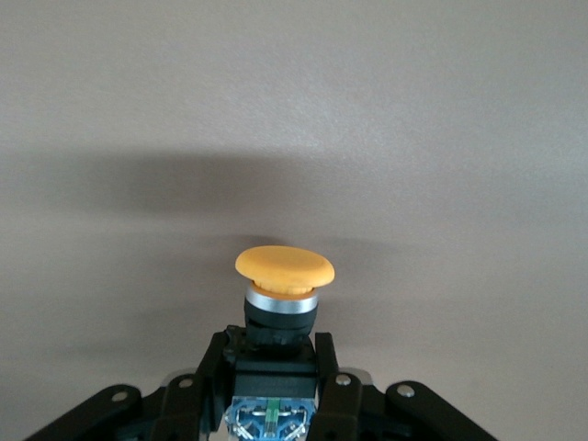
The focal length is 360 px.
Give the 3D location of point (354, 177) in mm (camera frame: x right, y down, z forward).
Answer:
(30, -23, 184)

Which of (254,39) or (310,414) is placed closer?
(310,414)

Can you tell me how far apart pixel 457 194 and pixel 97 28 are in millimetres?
195

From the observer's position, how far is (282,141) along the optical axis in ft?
0.58

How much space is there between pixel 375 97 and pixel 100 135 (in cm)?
13.5

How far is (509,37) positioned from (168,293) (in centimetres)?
21.9

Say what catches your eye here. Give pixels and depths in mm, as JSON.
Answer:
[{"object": "button", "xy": [283, 279], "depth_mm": 133}]

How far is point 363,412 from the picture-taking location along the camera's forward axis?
10.5 centimetres

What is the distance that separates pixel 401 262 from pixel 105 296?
15.7 centimetres

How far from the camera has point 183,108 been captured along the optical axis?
170 mm

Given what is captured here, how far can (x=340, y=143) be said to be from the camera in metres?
0.18

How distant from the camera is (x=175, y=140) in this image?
0.565ft

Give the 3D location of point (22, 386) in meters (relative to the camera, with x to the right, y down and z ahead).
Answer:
(-0.144, 0.086, 0.185)

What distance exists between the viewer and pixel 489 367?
212 mm

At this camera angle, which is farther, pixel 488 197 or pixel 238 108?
pixel 488 197

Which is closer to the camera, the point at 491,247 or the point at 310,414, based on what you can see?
the point at 310,414

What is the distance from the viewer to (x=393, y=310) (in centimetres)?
19.9

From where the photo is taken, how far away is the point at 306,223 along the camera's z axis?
186mm
